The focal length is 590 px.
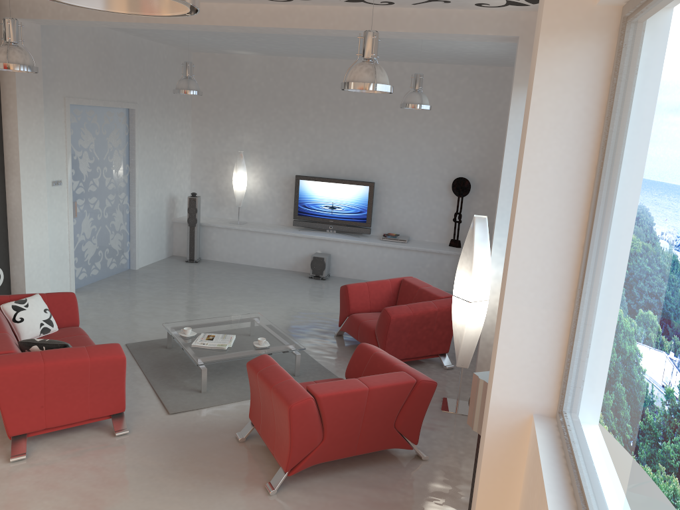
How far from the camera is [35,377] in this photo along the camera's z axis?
4.15 metres

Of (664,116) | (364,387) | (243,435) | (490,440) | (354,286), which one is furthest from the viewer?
(354,286)

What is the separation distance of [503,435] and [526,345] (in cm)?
47

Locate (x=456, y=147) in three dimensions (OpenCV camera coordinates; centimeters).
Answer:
(188, -173, 948)

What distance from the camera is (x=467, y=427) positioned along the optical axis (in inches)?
199

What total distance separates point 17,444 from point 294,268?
6.03 metres

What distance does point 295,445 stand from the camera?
391 cm

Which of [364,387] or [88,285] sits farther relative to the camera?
[88,285]

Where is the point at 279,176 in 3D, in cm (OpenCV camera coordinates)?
(-105, -136, 1029)

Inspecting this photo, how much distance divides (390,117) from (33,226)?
556 cm

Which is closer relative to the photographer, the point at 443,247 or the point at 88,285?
the point at 88,285

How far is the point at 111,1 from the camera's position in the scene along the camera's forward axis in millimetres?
1520

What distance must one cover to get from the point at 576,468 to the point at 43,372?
3573 millimetres

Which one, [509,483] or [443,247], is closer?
[509,483]

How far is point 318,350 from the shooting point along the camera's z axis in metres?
6.54

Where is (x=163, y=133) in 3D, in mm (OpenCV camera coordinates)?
(-2890, -1979, 9616)

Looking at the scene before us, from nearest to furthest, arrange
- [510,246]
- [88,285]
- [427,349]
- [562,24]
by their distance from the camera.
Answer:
[562,24]
[510,246]
[427,349]
[88,285]

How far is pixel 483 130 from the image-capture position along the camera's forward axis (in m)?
9.33

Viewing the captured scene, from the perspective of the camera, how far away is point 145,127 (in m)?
9.10

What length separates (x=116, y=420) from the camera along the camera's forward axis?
459 centimetres

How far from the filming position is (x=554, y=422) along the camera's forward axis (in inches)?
106

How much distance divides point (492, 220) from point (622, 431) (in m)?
8.07

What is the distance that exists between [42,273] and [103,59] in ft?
9.96
